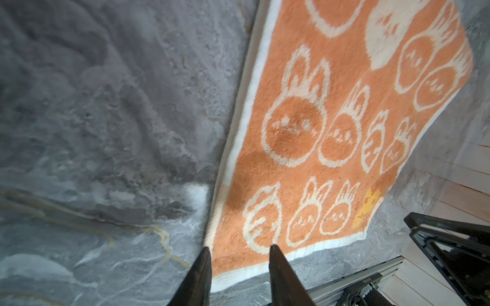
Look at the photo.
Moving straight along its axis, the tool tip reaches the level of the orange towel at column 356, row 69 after 7 cm.
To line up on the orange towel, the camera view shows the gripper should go up.
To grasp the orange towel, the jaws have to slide right.
